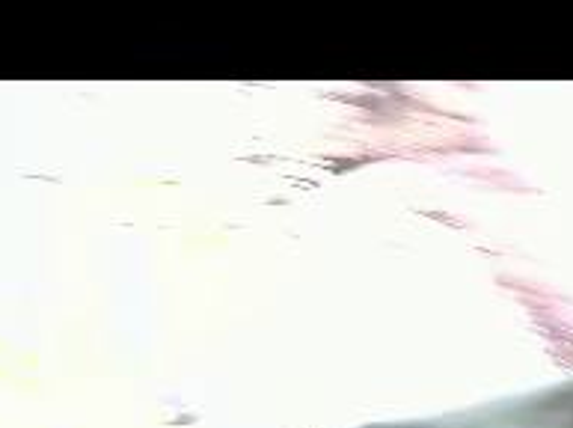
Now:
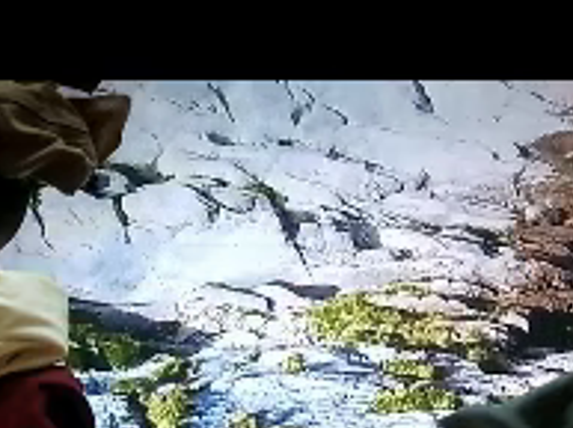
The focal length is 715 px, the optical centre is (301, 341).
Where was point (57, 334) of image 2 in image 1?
out of view
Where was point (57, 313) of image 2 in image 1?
out of view
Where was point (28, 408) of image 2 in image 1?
out of view
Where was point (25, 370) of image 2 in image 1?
out of view
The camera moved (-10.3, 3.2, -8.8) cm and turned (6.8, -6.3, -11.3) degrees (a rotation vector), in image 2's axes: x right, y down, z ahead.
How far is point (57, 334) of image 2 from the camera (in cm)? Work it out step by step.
In image 1: out of view, so can't triangulate
Estimated depth: about 55.3 cm
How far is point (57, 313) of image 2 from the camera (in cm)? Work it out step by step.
In image 1: out of view, so can't triangulate
Estimated depth: about 56.4 cm
